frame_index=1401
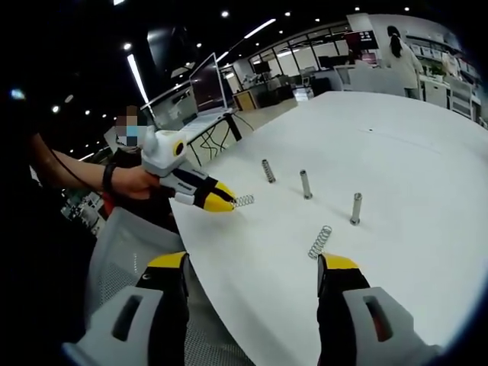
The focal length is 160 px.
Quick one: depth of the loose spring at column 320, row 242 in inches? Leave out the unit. 8.5
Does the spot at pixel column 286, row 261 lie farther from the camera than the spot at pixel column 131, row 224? no
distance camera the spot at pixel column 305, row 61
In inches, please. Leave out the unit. 162.1
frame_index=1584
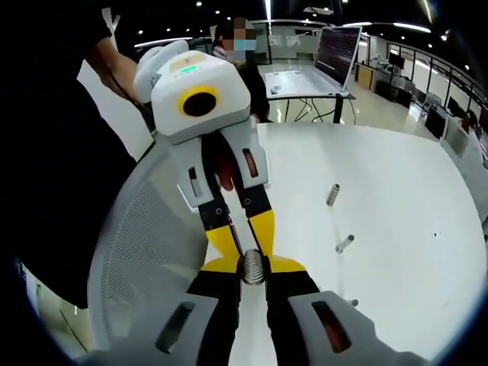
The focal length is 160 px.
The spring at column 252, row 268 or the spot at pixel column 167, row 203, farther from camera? spot at pixel column 167, row 203
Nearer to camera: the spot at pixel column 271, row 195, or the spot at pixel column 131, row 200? spot at pixel column 131, row 200
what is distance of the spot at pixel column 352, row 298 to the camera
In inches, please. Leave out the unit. 7.3
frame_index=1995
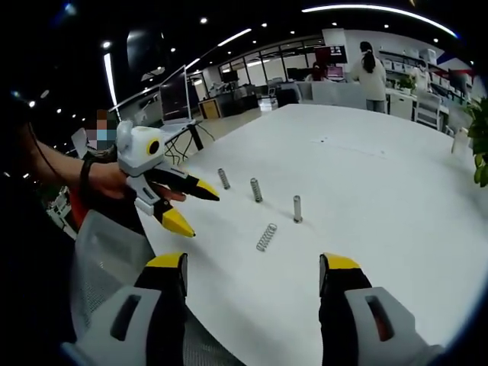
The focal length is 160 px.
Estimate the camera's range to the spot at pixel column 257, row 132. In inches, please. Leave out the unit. 28.1
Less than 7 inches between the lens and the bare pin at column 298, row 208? no
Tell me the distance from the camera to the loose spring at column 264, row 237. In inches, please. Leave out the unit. 10.9
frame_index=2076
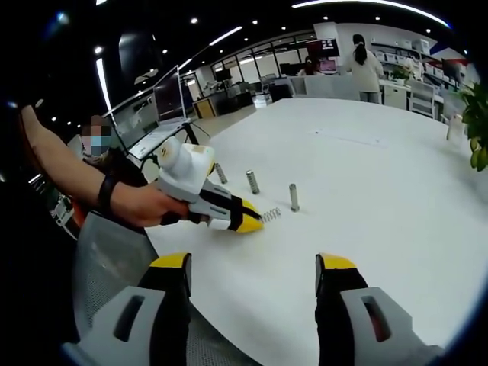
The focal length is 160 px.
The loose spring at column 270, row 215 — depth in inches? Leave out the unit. 11.9
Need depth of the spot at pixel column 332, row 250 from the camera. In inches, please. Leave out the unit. 8.3
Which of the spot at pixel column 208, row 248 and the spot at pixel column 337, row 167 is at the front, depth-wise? spot at pixel column 208, row 248
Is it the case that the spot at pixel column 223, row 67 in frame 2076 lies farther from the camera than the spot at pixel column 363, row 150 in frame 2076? yes
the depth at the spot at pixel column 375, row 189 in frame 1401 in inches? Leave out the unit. 9.2
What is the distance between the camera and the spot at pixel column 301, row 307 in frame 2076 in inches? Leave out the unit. 6.3
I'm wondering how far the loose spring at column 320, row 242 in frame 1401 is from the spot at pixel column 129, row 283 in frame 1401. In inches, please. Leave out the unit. 12.3
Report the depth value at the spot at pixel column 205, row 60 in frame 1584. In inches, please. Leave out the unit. 3.1
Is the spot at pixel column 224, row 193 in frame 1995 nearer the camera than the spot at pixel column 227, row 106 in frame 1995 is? yes
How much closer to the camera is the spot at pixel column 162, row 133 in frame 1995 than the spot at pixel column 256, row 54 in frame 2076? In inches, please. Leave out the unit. 167.1
